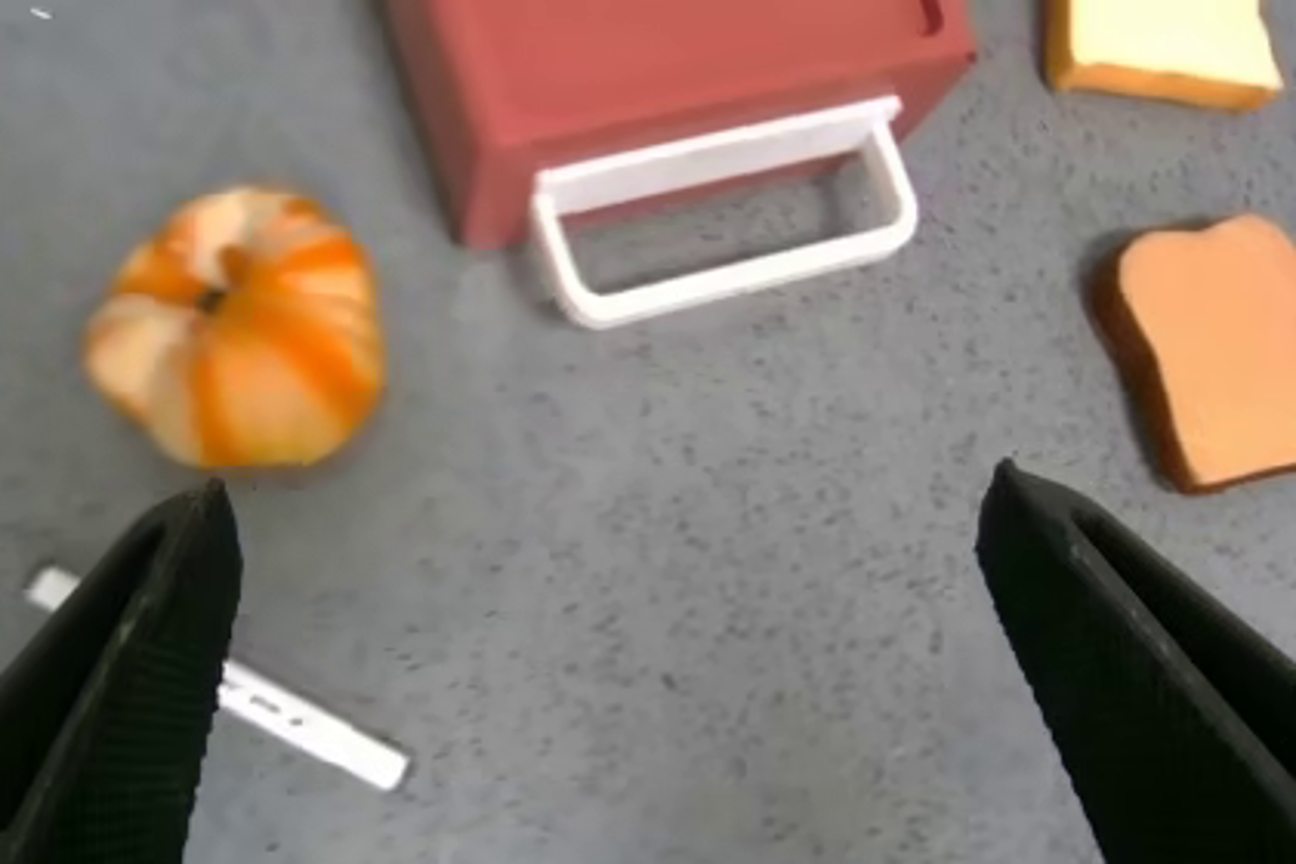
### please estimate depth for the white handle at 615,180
36.5 cm

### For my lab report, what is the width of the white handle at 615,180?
5.7 cm

